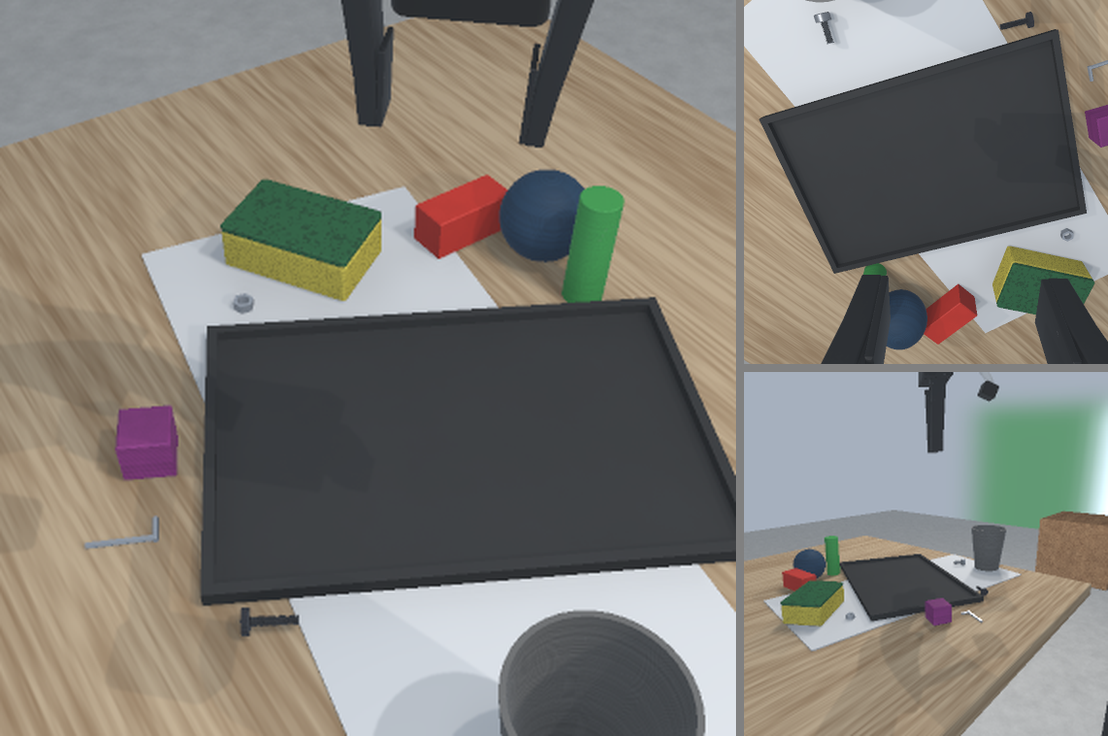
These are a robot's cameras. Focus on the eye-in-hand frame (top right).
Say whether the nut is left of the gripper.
Nope.
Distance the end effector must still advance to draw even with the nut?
26.0 centimetres.
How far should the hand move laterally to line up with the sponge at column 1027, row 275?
Right: 9.5 centimetres.
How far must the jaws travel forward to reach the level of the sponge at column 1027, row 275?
22.4 centimetres.
